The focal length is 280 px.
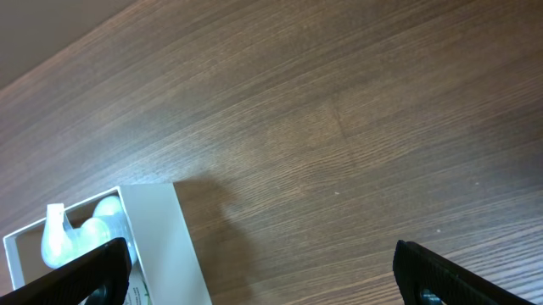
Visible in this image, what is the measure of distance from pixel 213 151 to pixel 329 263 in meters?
0.214

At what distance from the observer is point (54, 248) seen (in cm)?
22.6

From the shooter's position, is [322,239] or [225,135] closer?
[322,239]

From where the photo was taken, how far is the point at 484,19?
12.56 inches

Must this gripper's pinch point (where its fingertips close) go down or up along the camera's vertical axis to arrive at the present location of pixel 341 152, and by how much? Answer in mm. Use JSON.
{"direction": "up", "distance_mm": 33}

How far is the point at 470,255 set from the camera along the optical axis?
0.999 feet

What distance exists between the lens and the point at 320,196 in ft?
1.146

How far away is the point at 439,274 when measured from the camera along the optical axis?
0.072 m

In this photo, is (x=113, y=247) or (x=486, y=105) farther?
(x=486, y=105)

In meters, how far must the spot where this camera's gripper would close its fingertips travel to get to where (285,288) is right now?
0.294

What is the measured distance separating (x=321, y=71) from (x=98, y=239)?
31.2 cm

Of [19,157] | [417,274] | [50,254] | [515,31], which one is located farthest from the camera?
[19,157]

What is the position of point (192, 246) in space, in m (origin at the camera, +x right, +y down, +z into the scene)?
(-0.107, 0.132, 0.383)

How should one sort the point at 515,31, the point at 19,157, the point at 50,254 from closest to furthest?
the point at 50,254, the point at 515,31, the point at 19,157

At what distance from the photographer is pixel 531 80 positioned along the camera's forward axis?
30.3 cm

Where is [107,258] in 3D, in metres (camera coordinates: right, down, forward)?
(-0.048, 0.032, 0.081)

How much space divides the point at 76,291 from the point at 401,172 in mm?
333

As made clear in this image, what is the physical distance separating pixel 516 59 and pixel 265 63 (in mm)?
294

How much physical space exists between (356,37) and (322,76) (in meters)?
0.065

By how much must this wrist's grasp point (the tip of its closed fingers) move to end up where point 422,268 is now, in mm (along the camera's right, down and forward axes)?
(45, 0, -15)

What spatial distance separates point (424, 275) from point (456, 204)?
0.289m

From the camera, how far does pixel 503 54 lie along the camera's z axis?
31.2 centimetres

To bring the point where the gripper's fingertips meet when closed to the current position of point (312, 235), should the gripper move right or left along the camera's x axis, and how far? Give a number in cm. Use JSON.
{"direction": "right", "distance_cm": 5.5}

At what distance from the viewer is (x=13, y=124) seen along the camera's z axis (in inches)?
19.34

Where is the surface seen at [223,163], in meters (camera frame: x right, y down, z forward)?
(-0.063, 0.016, 0.385)

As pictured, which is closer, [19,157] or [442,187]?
[442,187]

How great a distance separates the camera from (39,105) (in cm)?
47.9
